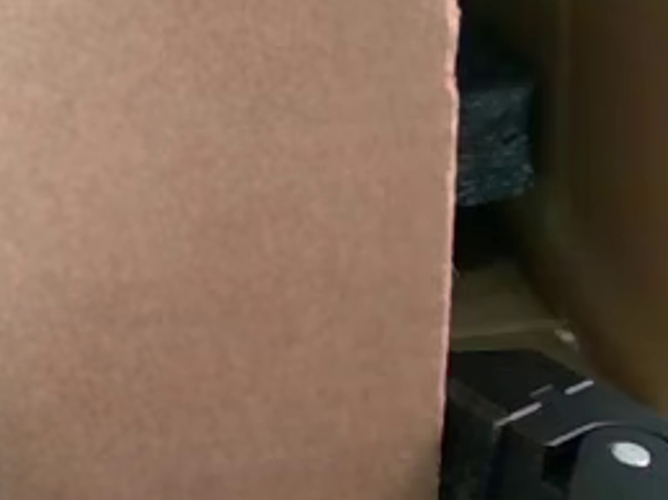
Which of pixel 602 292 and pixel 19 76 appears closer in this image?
pixel 19 76

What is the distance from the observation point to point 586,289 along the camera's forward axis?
0.391 metres

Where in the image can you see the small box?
(168, 148)

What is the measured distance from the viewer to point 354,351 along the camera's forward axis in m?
0.127

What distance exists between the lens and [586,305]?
1.287 ft

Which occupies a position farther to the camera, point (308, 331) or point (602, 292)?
point (602, 292)

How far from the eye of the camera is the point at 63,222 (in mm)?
114

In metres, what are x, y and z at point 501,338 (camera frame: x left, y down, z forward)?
(-0.057, 0.032, 0.423)

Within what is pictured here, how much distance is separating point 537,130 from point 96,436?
32.0 centimetres

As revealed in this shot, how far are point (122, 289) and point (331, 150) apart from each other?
26 millimetres

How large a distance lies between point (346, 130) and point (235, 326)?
0.96 inches

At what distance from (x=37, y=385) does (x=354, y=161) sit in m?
0.042

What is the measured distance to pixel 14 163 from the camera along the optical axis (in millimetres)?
111

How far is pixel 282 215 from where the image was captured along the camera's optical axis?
0.119 metres

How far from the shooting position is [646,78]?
12.66 inches

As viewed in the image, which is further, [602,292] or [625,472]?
[602,292]

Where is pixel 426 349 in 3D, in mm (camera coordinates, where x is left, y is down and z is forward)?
(-10, 11, 129)

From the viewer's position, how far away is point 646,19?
31.8cm
